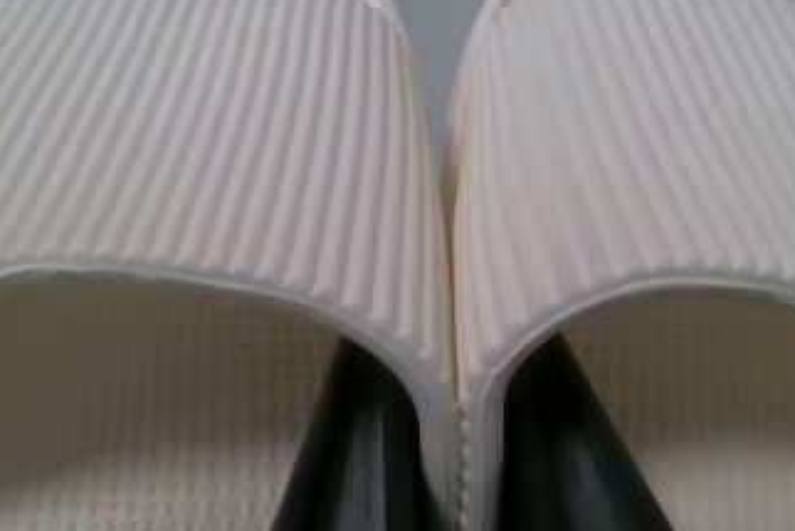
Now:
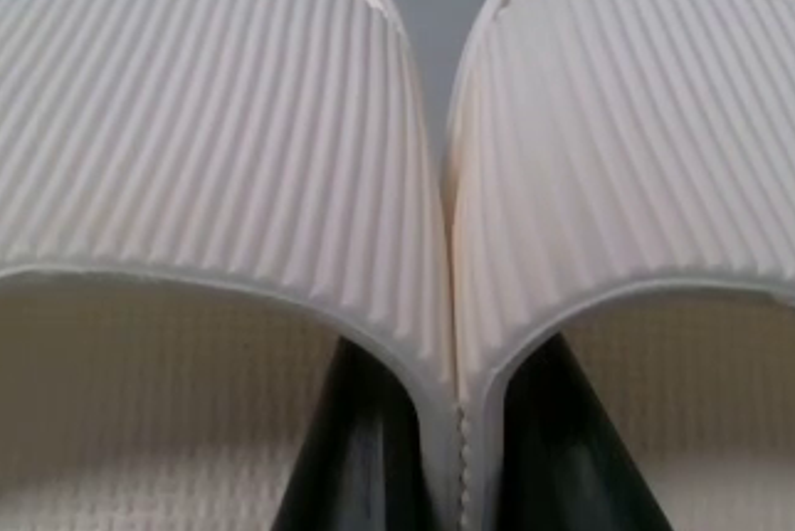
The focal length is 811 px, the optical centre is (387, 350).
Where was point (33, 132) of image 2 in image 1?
moved
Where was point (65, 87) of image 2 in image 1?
moved
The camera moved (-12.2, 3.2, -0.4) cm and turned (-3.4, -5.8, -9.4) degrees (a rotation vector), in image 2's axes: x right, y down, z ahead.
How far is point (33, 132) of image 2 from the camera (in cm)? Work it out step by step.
In image 1: it moved, so can't triangulate
Depth by eye ≈ 10.3 cm
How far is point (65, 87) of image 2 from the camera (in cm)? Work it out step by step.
In image 1: it moved, so can't triangulate
Depth by eye ≈ 11.2 cm
